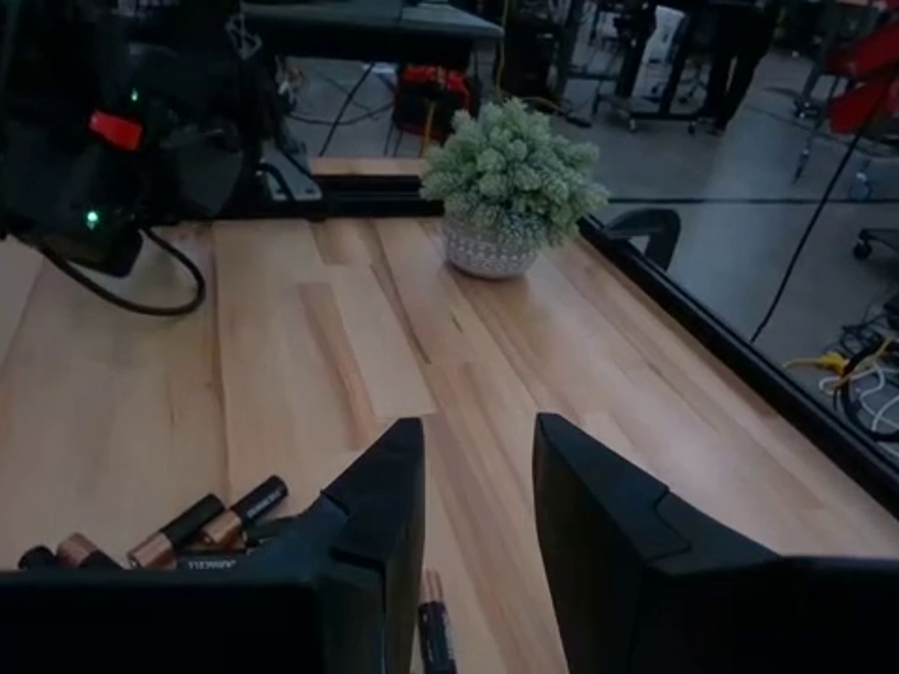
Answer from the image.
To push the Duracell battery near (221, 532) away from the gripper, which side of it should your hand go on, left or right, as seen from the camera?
Right

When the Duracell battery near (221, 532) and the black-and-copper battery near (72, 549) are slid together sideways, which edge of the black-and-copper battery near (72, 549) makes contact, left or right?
Right

